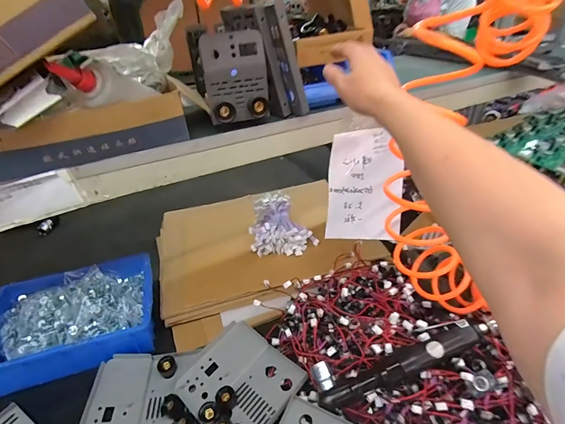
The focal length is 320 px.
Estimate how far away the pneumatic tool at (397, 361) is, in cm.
47.1
